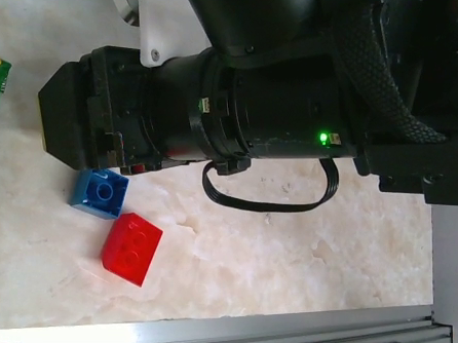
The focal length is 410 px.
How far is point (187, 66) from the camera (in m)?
0.199
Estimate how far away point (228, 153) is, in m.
0.200
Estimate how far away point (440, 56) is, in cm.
13.5
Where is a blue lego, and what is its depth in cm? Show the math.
Pixel: (100, 193)
Opposite edges: (76, 184), (123, 200)
Size in pixels = √((123 - 76)² + (200 - 184)²) = 50 px
True size ≈ 3.6 cm
Distance from the camera = focal length × true size / size in pixels = 410 × 3.6 / 50 = 29.5 cm
